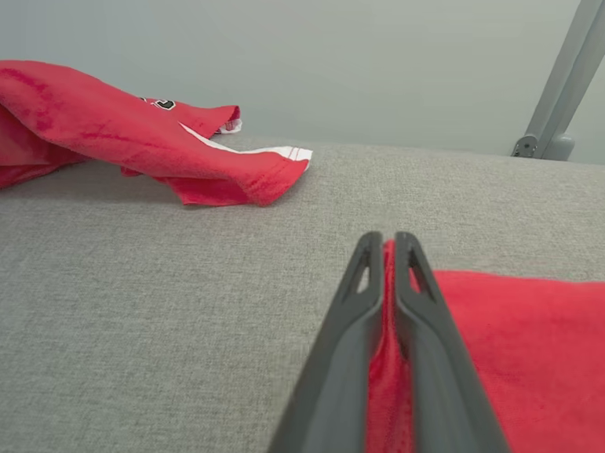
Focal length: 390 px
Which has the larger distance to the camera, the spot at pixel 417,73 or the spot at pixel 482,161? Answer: The spot at pixel 417,73 is further.
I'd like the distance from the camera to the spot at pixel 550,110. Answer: It's roughly 54.7 cm from the lens.
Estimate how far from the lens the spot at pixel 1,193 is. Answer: 28.4 cm from the camera.
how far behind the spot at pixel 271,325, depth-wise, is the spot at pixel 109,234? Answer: The gap is 5.2 cm.
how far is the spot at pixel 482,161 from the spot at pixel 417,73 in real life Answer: 27.4 cm
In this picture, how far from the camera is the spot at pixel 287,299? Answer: I'd estimate 20.5 cm.
